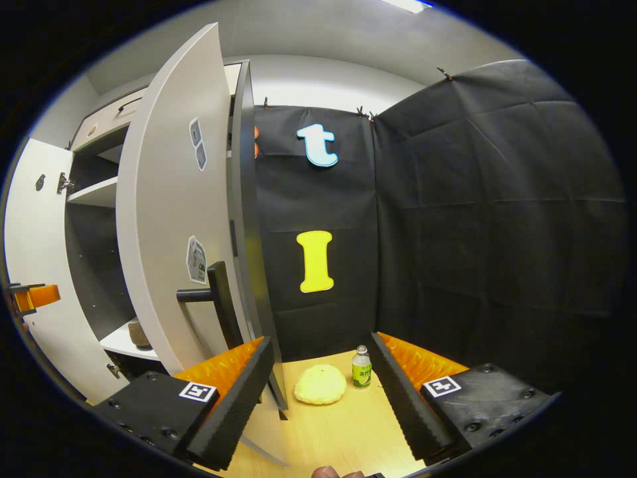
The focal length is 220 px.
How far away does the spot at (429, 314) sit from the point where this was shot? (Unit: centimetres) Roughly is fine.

The z-distance from the camera to the spot at (429, 314) is 79 cm.

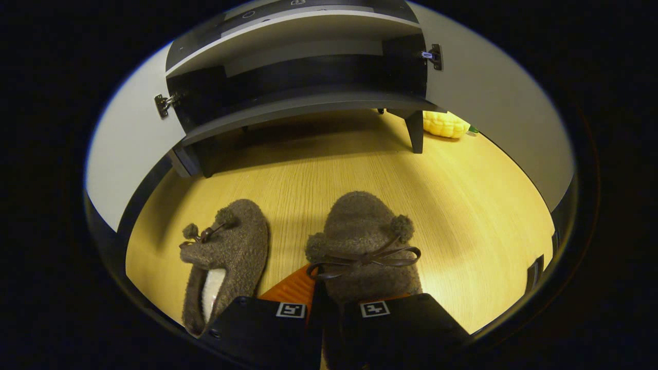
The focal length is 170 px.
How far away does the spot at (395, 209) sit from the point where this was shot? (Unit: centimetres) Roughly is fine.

The z-distance from the camera to the spot at (395, 209) is 20 cm.

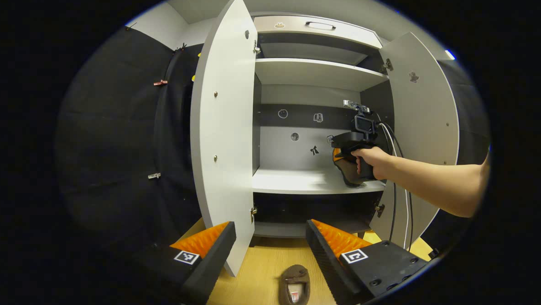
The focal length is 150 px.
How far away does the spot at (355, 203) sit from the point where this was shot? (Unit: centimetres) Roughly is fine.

The z-distance from the camera to the spot at (355, 203) is 59 cm.

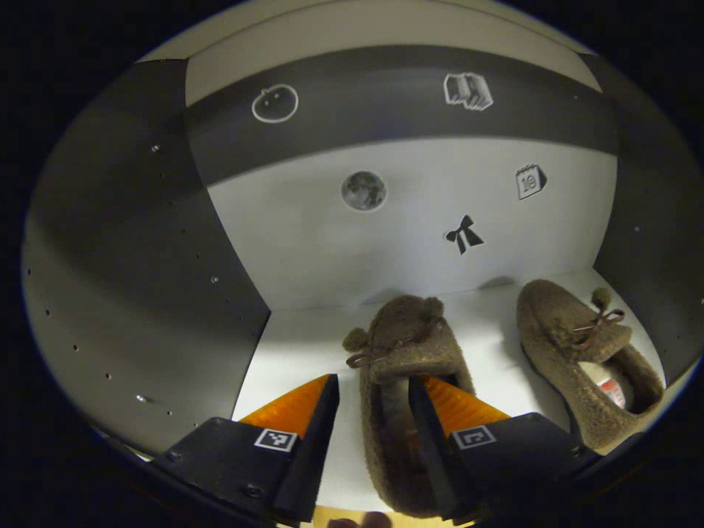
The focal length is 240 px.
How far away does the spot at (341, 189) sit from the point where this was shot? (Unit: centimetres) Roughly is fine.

The z-distance from the camera to the spot at (341, 189) is 20 cm.

